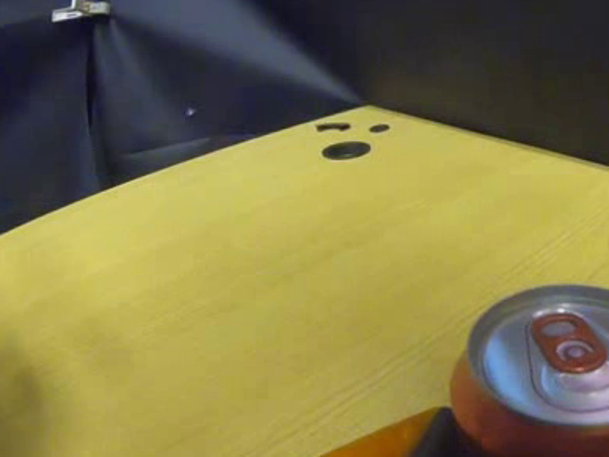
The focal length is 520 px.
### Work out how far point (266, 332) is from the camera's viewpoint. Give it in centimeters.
30.9 centimeters

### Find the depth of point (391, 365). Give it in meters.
0.264 meters

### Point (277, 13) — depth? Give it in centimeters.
66.5 centimeters

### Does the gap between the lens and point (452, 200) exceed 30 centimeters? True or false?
true

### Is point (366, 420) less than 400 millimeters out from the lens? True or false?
true

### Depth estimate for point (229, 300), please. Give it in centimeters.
34.3 centimeters

